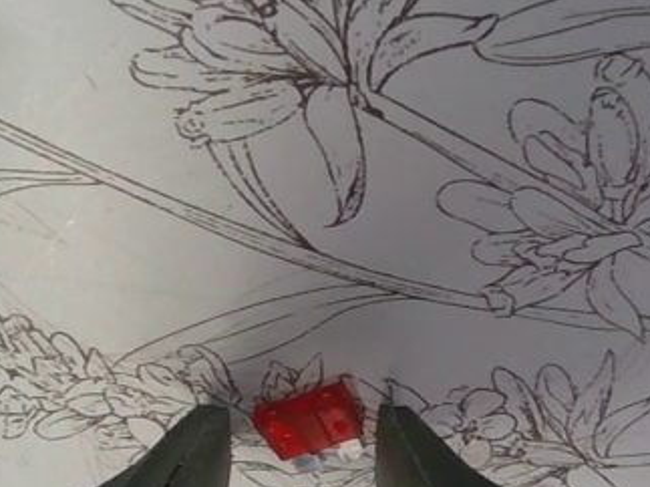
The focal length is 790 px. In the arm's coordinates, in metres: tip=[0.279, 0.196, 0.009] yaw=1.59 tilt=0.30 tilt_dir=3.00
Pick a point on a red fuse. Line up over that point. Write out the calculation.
Red fuse: at (310, 425)
Where the gripper would land: (284, 420)
Gap right in the picture ≈ 0.005 m
Gap up in the picture ≈ -0.001 m
Picture right, in the arm's axes = (cos(yaw), sin(yaw)) = (cos(1.59), sin(1.59)) = (-0.019, 1.000)
Picture up, in the arm's axes = (-sin(yaw), cos(yaw)) = (-1.000, -0.019)
Move = gap right × picture right + gap up × picture up = 0.005 × (-0.019, 1.000) + (-0.001) × (-1.000, -0.019) = (0.001, 0.005) m
Target = tip + move = (0.279, 0.196) + (0.001, 0.005) = (0.280, 0.201) m
Length of the move = √(0.001² + 0.005²) = 0.005 m
Lined up before moving (within 0.02 m)? 0.005 < 0.02, so yes
